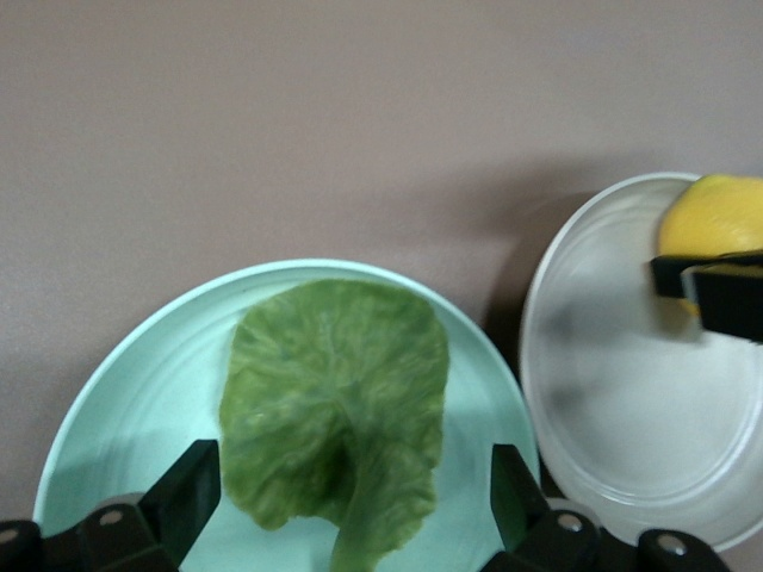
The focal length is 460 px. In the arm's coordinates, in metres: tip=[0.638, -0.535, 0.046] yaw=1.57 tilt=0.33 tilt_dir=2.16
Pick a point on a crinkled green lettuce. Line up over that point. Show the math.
Crinkled green lettuce: at (335, 406)
Going straight down, the gripper lands at: (336, 441)
Offset right in the image ≈ 0.000 m
Offset up in the image ≈ 0.015 m
Image right, in the arm's axes = (cos(yaw), sin(yaw)) = (cos(1.57), sin(1.57)) = (0.001, 1.000)
Image up, in the arm's axes = (-sin(yaw), cos(yaw)) = (-1.000, 0.001)
Move = offset right × image right + offset up × image up = 0.000 × (0.001, 1.000) + 0.015 × (-1.000, 0.001) = (-0.015, 0.000) m
New position = tip + move = (0.638, -0.535) + (-0.015, 0.000) = (0.623, -0.535) m
Length of the move = √((-0.015)² + 0.000²) = 0.015 m
Lined up to begin with (within 0.02 m)? 0.015 < 0.02, so yes
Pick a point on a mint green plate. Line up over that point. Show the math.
Mint green plate: at (137, 350)
Going straight down, the gripper lands at: (336, 441)
Offset right in the image ≈ -0.079 m
Offset up in the image ≈ 0.042 m
Image right, in the arm's axes = (cos(yaw), sin(yaw)) = (cos(1.57), sin(1.57)) = (0.001, 1.000)
Image up, in the arm's axes = (-sin(yaw), cos(yaw)) = (-1.000, 0.001)
Move = offset right × image right + offset up × image up = -0.079 × (0.001, 1.000) + 0.042 × (-1.000, 0.001) = (-0.042, -0.079) m
New position = tip + move = (0.638, -0.535) + (-0.042, -0.079) = (0.596, -0.614) m
Length of the move = √((-0.042)² + (-0.079)²) = 0.089 m
Lined up to begin with (within 0.02 m)? 0.089 ≥ 0.02, so no
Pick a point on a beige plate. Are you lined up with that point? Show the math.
Beige plate: at (620, 406)
Going straight down, the gripper lands at: (336, 441)
Offset right in the image ≈ 0.165 m
Offset up in the image ≈ 0.002 m
Image right, in the arm's axes = (cos(yaw), sin(yaw)) = (cos(1.57), sin(1.57)) = (0.001, 1.000)
Image up, in the arm's axes = (-sin(yaw), cos(yaw)) = (-1.000, 0.001)
Move = offset right × image right + offset up × image up = 0.165 × (0.001, 1.000) + 0.002 × (-1.000, 0.001) = (-0.002, 0.165) m
New position = tip + move = (0.638, -0.535) + (-0.002, 0.165) = (0.636, -0.370) m
Length of the move = √((-0.002)² + 0.165²) = 0.165 m
Lined up (within 0.02 m)? 0.165 ≥ 0.02, so no
